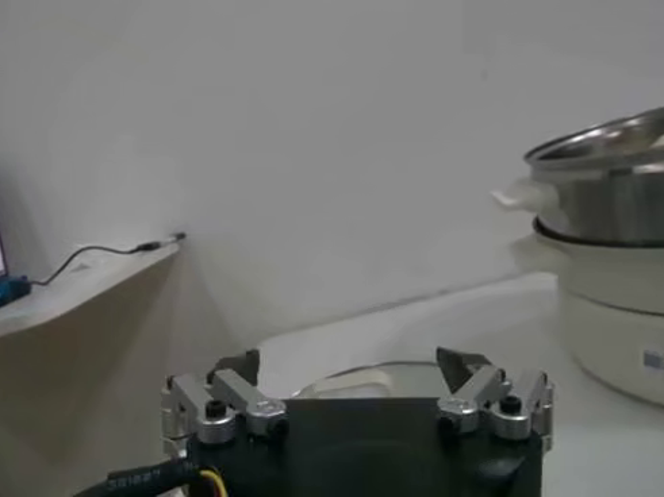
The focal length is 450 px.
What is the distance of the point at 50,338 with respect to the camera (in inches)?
33.00

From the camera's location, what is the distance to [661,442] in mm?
340

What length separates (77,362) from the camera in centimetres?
84.6

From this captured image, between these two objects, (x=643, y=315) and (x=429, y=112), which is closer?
(x=643, y=315)

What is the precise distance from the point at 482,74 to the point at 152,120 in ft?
1.746

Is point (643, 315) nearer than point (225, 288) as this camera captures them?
Yes

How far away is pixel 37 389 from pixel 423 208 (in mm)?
827

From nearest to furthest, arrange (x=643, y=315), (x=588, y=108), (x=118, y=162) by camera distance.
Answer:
(x=643, y=315), (x=588, y=108), (x=118, y=162)

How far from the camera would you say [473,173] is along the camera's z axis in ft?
2.331

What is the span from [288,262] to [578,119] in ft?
1.673

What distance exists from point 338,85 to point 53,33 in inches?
18.71

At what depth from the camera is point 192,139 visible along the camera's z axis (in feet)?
2.411

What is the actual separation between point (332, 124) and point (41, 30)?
501 millimetres

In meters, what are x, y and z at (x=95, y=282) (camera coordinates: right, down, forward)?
(-0.303, 0.044, 0.561)

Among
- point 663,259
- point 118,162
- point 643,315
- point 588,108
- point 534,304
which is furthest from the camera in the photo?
point 118,162

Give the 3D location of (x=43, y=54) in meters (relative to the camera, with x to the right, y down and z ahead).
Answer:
(-0.477, -0.320, 0.724)

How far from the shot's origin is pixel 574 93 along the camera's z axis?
671mm

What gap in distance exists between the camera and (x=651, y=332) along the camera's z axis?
0.348 meters

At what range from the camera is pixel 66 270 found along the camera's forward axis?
74.4 centimetres

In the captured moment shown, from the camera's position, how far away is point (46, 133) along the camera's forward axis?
0.754m

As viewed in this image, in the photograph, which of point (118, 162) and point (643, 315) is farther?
point (118, 162)

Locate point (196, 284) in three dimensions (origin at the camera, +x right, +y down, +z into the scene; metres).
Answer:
(-0.242, 0.064, 0.791)

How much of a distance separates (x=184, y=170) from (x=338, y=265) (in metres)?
0.306
